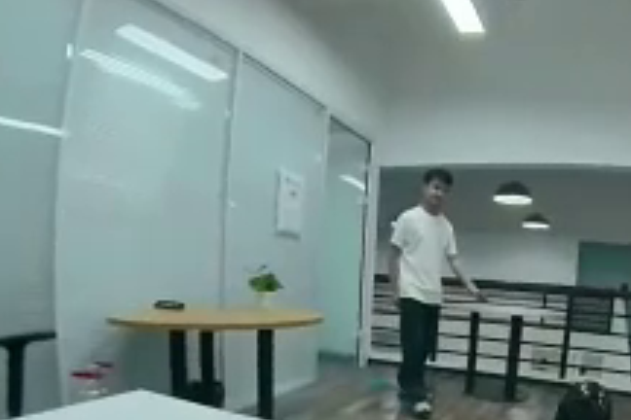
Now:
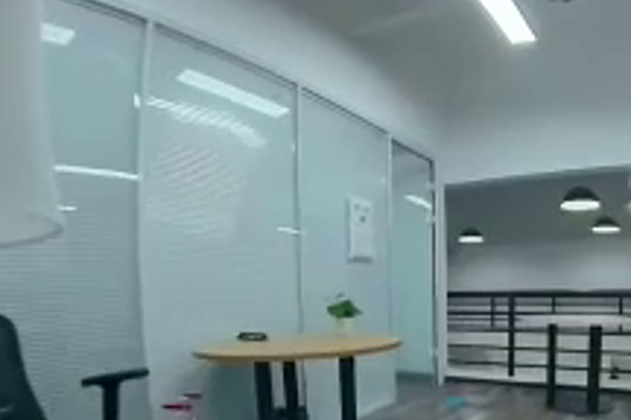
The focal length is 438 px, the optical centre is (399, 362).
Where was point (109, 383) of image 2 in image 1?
[15, 345]
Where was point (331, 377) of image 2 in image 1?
[249, 351]
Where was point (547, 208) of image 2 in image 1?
[479, 200]
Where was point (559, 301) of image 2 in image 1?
[484, 291]
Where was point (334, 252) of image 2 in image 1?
[261, 225]
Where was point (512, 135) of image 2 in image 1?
[451, 124]
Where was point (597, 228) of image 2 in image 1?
[527, 224]
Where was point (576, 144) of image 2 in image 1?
[516, 138]
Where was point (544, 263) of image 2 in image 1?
[472, 253]
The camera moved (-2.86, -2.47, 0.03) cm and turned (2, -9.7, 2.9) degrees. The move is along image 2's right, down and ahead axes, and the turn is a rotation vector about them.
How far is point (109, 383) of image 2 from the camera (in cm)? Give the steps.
Match in image 1: (15, 345)
Lens distortion: too large to triangulate
Depth by eye ≈ 128.6 cm
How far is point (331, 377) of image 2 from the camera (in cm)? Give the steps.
Match in image 1: (249, 351)
Lens distortion: small
Corrected for the turn = (249, 351) rotated by (-2, 9.7, -2.9) degrees = (328, 372)
Disparity in y = 372 - 377 = -5 px, too small to triangulate
Depth by eye ≈ 306.1 cm
